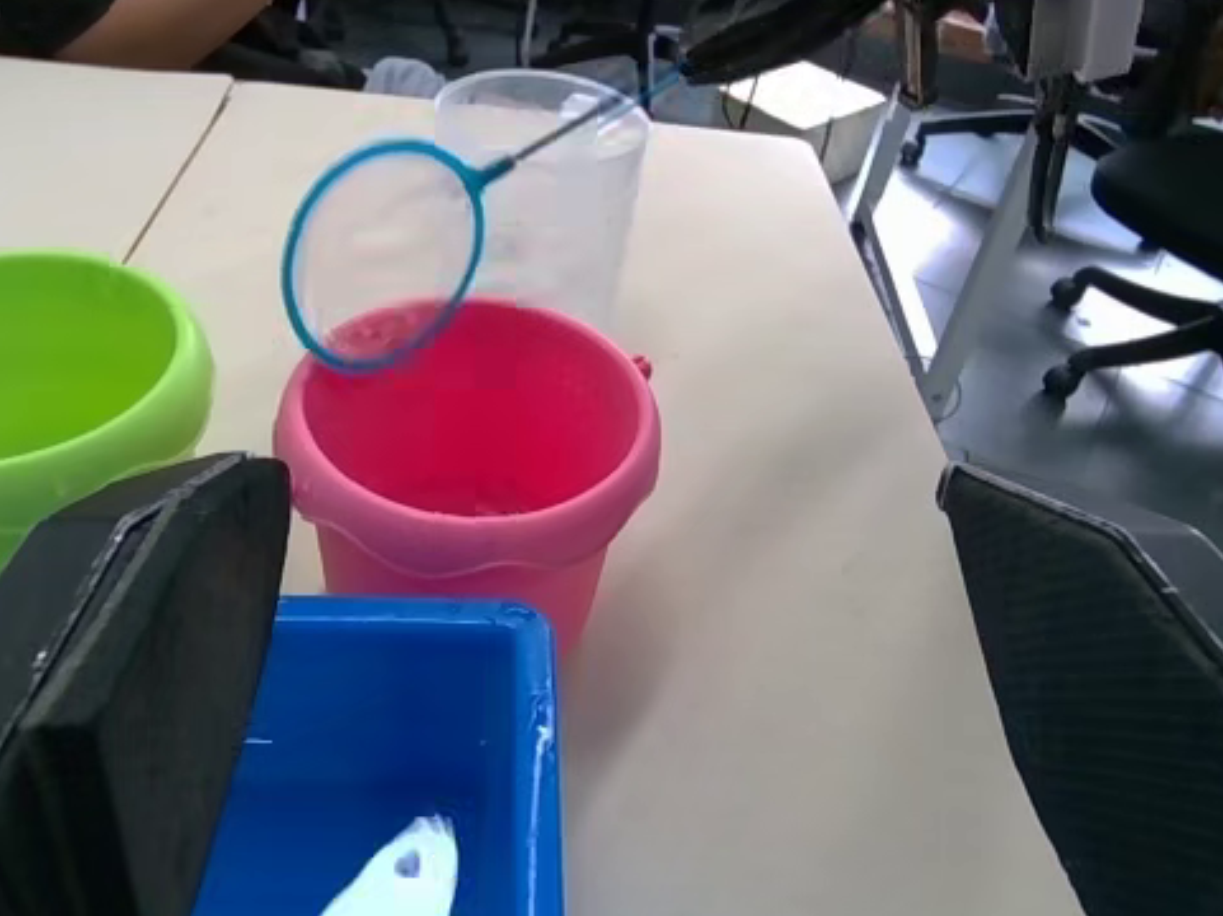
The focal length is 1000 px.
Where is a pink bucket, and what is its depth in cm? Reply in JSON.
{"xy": [476, 469], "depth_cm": 36.4}
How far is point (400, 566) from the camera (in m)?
0.269
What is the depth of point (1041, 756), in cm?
8.0
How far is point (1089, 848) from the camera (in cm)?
7.4
